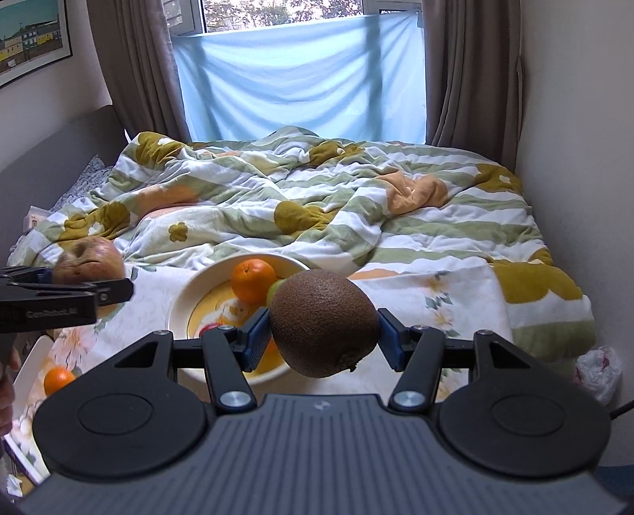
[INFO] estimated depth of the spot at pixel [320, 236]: 654 mm
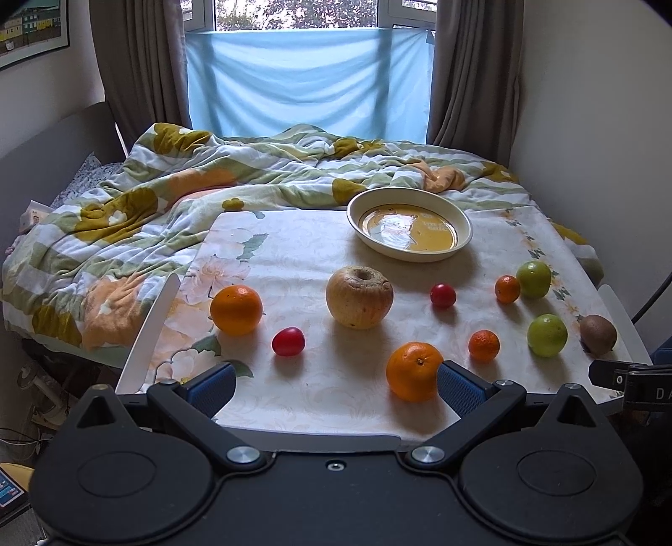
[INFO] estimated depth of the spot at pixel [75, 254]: 668 mm
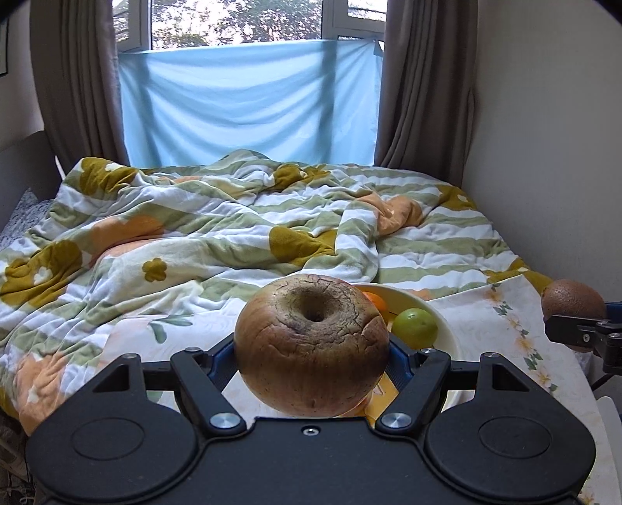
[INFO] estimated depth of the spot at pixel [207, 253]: 673 mm
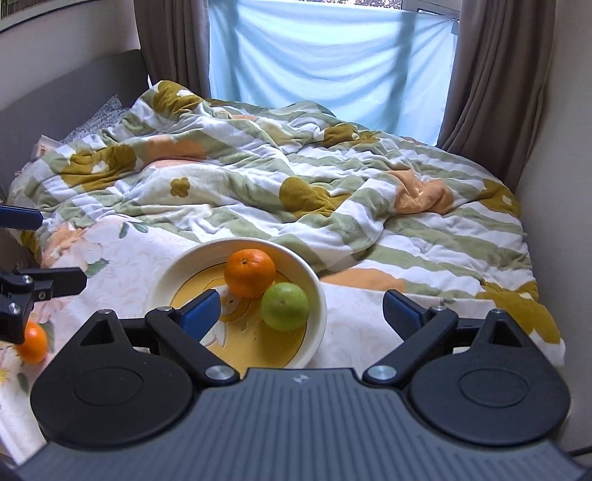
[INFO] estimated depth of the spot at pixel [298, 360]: 233 mm
